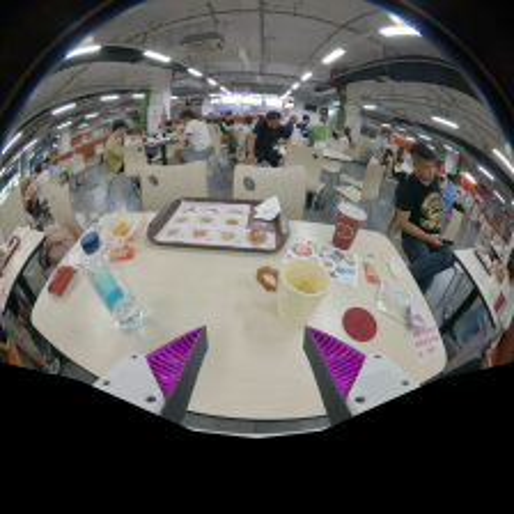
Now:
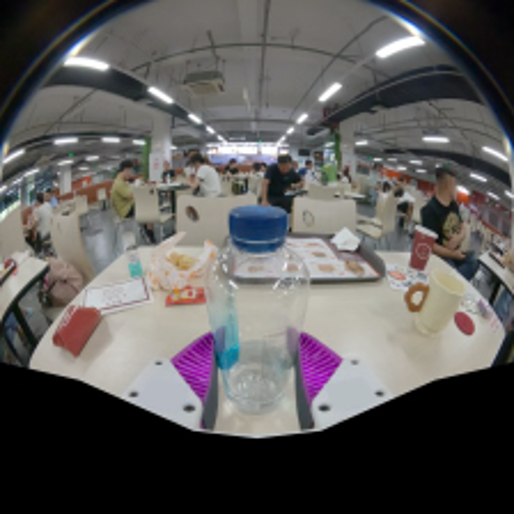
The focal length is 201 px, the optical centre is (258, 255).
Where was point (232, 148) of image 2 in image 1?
[236, 97]
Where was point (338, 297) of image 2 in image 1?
[220, 263]
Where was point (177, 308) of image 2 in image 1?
[114, 263]
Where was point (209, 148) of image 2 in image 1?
[212, 97]
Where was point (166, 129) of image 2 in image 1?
[166, 83]
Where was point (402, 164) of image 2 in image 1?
[411, 135]
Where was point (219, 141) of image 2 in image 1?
[222, 91]
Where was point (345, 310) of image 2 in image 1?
[216, 275]
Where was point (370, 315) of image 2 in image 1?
[235, 283]
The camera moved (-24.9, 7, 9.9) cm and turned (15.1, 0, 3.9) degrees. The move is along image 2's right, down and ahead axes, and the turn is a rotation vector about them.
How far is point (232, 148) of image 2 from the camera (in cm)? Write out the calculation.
Same point in image 1: (236, 97)
Lens distortion: too large to triangulate
Depth by eye ≈ 707.4 cm
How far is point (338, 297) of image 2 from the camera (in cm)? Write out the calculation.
Same point in image 1: (220, 263)
Lens distortion: too large to triangulate
Depth by eye ≈ 37.2 cm
